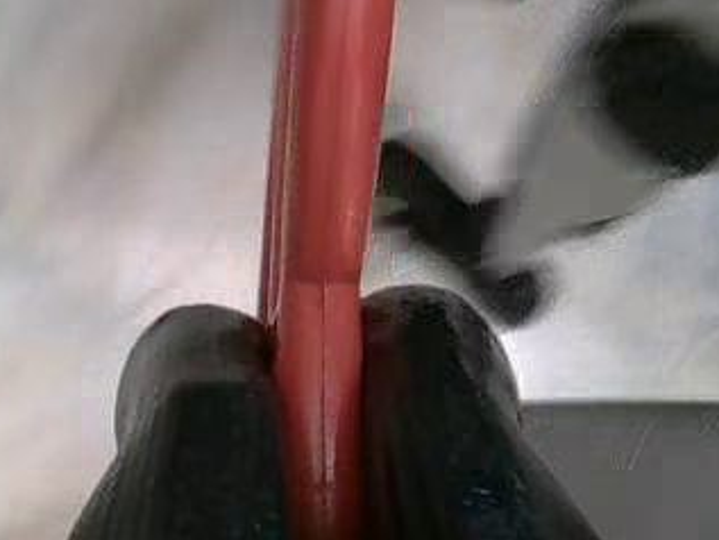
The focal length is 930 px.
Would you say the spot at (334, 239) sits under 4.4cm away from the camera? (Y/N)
N
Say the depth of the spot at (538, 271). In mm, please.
Looks like 850mm.
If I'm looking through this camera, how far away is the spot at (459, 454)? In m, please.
Somewhere near 0.065m.
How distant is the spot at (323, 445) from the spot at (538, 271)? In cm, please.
Around 79.4cm, point to point.
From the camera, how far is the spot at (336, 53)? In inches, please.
Maybe 3.1in.
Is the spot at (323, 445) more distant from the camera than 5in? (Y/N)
N
